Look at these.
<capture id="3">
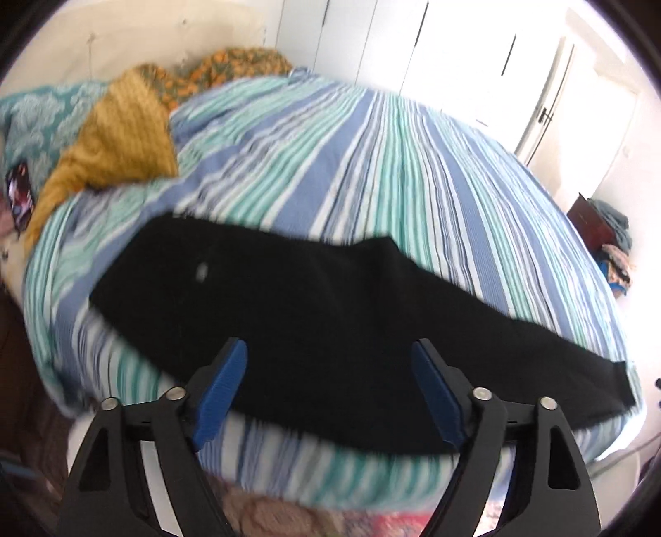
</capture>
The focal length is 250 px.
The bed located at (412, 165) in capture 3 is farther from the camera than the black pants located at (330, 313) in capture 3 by 297 mm.
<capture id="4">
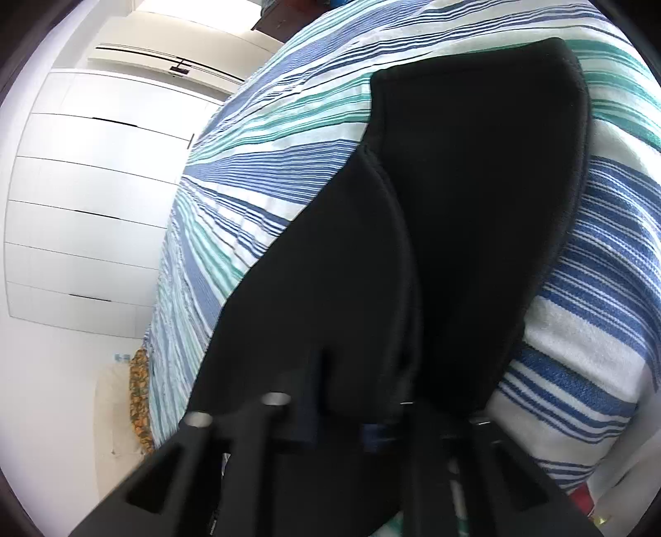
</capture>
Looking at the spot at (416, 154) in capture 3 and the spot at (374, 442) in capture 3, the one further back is the spot at (416, 154) in capture 3.
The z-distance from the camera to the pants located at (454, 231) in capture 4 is 86 mm.
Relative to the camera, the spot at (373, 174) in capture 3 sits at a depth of 456 mm.
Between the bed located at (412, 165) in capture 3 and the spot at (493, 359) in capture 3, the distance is 460 mm.
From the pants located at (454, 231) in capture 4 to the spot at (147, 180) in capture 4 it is 2270 mm.
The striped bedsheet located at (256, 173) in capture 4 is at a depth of 281 mm.
